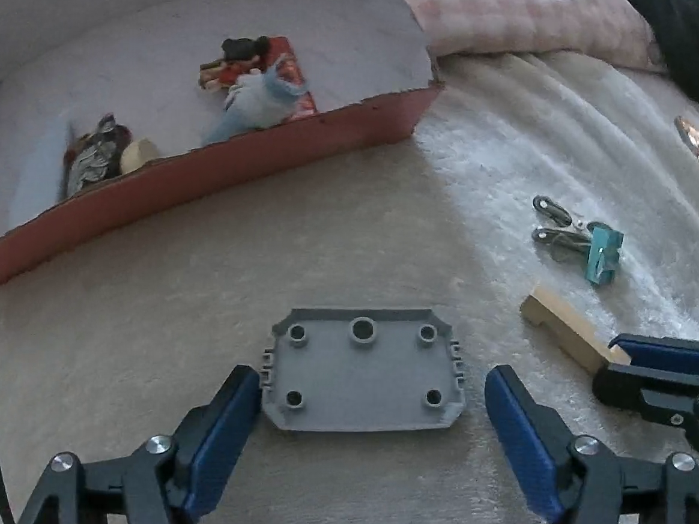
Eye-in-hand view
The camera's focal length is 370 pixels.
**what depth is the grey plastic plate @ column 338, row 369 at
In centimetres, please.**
11.8 centimetres

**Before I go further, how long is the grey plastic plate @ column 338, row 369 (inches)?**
2.6 inches

